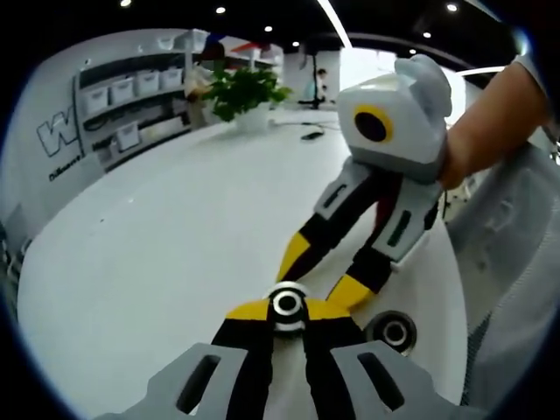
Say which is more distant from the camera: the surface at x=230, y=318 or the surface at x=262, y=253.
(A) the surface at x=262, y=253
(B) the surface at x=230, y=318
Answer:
A
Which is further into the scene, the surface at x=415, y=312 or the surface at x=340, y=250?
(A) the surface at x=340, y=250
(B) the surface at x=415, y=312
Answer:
A
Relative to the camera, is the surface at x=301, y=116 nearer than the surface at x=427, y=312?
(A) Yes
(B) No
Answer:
B
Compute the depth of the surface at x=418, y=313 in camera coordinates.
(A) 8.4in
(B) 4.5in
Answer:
B
